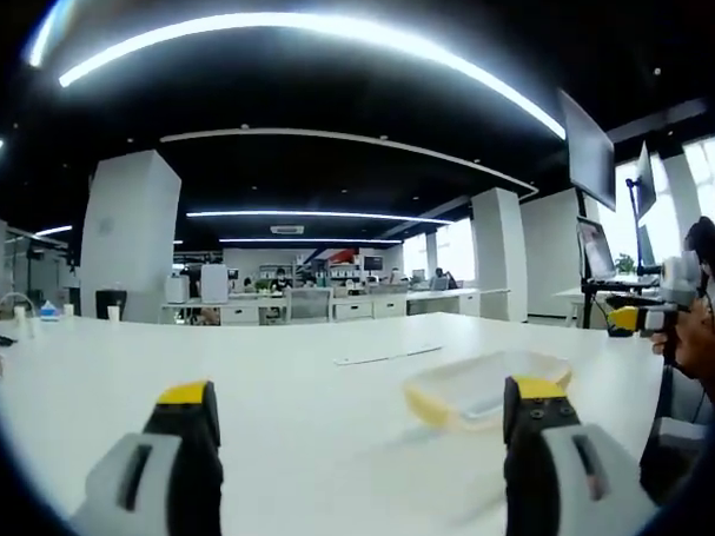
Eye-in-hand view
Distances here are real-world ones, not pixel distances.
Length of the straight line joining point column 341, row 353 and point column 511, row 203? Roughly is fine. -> 16 ft
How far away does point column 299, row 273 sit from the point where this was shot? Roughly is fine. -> 19 ft
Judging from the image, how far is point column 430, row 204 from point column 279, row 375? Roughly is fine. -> 18 ft
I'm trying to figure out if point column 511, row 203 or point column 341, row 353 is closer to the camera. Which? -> point column 341, row 353
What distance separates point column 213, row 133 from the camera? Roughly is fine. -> 8 ft
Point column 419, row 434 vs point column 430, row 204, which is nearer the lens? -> point column 419, row 434
